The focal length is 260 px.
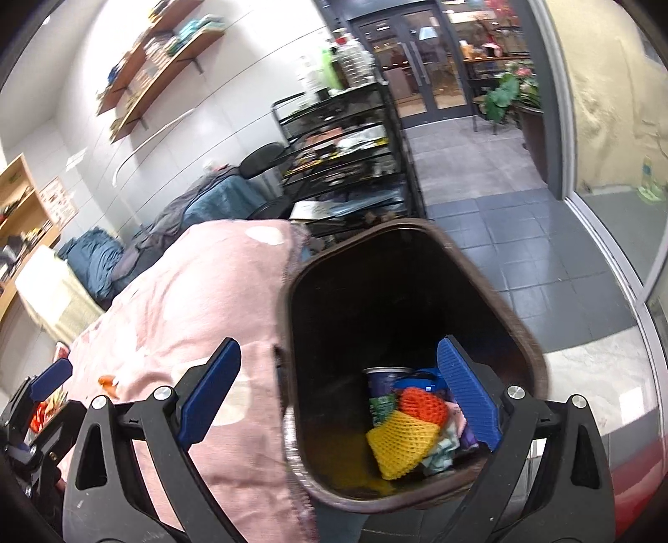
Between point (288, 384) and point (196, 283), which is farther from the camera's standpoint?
point (196, 283)

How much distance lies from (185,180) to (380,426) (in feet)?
6.222

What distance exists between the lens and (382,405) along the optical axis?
36.7cm

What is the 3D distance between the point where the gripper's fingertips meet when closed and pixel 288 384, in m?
0.116

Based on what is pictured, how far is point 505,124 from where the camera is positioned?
8.060ft

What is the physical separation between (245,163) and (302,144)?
67.5cm

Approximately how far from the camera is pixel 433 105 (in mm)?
3291

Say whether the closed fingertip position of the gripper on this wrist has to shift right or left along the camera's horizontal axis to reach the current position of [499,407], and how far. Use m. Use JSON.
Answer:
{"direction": "right", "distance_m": 0.049}

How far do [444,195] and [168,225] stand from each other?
5.779ft

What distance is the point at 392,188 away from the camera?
776 mm

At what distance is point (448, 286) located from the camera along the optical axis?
286 mm

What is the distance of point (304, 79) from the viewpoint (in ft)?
2.394

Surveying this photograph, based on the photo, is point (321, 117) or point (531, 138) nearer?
point (321, 117)

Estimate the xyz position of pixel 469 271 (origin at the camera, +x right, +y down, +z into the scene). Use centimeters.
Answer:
(12.4, 0.1, 22.2)

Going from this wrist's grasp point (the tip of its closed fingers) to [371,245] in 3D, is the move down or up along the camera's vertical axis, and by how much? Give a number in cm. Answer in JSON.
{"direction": "up", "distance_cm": 6.9}

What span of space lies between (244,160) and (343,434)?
1390mm

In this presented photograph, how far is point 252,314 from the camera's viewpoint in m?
0.278

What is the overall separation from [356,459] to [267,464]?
0.507ft

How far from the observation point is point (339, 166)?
0.645 meters

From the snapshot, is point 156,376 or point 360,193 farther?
point 360,193

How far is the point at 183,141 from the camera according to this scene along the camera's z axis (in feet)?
4.317

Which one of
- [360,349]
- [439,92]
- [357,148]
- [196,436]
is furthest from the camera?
[439,92]

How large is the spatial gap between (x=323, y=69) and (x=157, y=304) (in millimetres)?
848

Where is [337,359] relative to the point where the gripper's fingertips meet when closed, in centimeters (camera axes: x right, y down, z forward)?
(-0.4, 10.4, 26.1)

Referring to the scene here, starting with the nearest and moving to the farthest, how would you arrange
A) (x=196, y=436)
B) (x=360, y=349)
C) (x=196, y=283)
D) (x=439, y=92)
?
(x=196, y=436), (x=196, y=283), (x=360, y=349), (x=439, y=92)

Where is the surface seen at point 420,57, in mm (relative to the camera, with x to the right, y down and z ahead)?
(1249, -3258, 2784)

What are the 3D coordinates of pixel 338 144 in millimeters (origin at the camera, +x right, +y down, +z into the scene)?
(-1, -331, 619)
